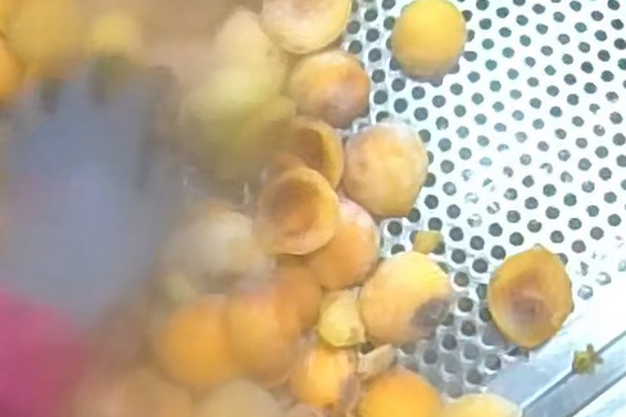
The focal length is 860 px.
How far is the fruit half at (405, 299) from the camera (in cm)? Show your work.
Edge pixels: (403, 251), (403, 346)
Real size ≈ 6.0 cm
Size in pixels = 346 − 251 = 95 px
Distance from the camera = focal length × real size / size in pixels = 860 × 6.0 / 95 = 54.3 cm
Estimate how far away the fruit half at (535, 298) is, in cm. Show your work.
Edge pixels: (529, 248), (529, 351)
Real size ≈ 6.5 cm
Size in pixels = 351 − 248 = 103 px
Distance from the camera = focal length × real size / size in pixels = 860 × 6.5 / 103 = 54.3 cm
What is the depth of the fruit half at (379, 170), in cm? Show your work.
Edge pixels: (384, 122), (384, 219)
Real size ≈ 6.3 cm
Size in pixels = 219 − 122 = 97 px
Distance from the camera = focal length × real size / size in pixels = 860 × 6.3 / 97 = 55.9 cm
